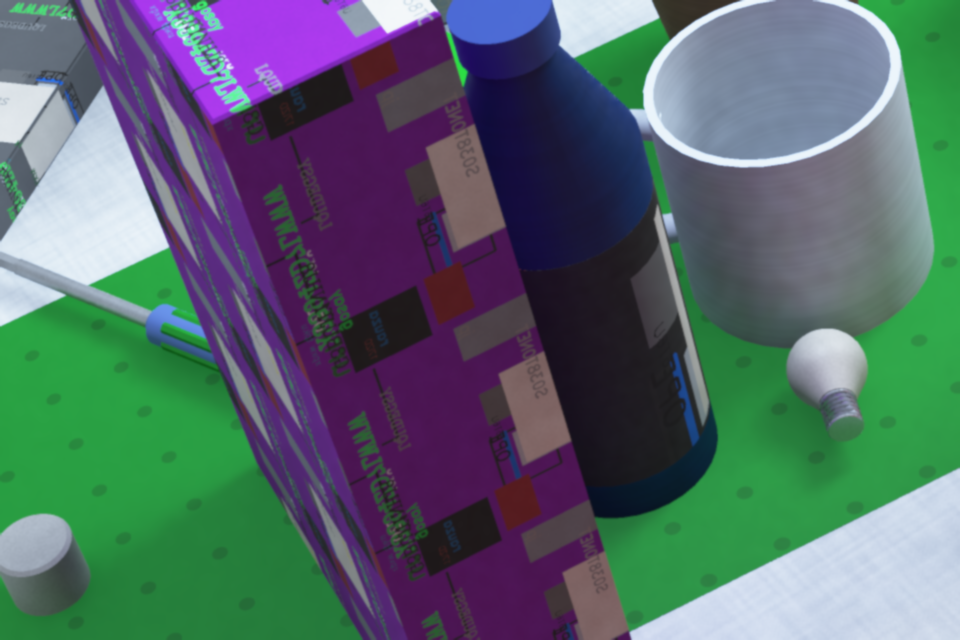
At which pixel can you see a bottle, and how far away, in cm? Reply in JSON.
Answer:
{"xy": [589, 256], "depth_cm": 94.0}

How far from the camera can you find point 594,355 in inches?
38.04

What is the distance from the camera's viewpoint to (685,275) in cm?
108.6

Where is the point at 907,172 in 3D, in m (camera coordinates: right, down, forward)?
(0.134, -0.046, 1.028)

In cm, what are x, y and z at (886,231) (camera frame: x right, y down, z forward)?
(12.8, -2.8, 102.8)

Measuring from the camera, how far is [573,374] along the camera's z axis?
97.2cm

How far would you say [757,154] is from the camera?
1.093 meters

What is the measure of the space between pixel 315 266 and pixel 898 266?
1.012ft

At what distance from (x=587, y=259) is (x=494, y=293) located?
129 millimetres

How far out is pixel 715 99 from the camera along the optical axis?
1.070 meters

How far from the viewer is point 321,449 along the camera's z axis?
85.5 centimetres

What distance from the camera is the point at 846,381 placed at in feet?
3.313

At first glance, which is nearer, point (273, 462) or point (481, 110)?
point (481, 110)

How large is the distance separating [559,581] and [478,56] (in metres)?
0.147

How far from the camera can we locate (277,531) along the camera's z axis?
104.6cm

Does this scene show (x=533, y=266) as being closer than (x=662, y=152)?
Yes

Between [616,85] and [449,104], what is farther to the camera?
[616,85]

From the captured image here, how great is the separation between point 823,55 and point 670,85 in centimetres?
5.3

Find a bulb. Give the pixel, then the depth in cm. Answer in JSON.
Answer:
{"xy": [830, 379], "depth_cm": 100.9}
